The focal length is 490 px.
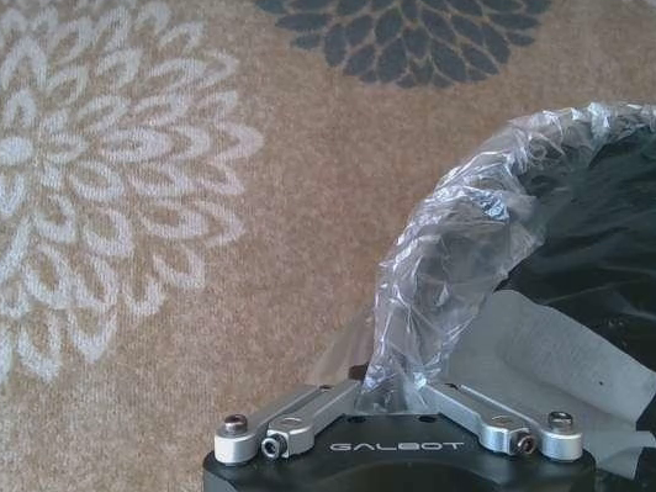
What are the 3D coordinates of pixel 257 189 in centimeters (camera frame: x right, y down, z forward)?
(-6.7, -5.4, 47.2)

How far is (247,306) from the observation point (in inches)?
16.95

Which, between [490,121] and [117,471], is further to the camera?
[490,121]

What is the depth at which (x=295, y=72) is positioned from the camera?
0.52 metres

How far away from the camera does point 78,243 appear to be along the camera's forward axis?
44.1 cm

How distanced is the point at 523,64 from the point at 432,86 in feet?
0.38

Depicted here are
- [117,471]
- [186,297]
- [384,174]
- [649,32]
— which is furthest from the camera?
[649,32]

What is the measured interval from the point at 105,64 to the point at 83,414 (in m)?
0.34

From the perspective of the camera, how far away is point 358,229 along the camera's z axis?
464 millimetres

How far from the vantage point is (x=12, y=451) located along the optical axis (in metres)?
0.38

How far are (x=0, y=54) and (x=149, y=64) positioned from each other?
0.469ft

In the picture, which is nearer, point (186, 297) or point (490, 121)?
point (186, 297)

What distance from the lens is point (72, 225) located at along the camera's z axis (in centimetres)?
44.7

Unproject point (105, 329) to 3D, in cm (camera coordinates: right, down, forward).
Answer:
(-18.7, 7.1, 41.6)

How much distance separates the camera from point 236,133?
49.2 centimetres

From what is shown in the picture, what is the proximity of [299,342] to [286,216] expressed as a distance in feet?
0.39

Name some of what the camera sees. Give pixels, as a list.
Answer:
- clear liner [453,255]

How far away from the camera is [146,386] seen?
15.82 inches
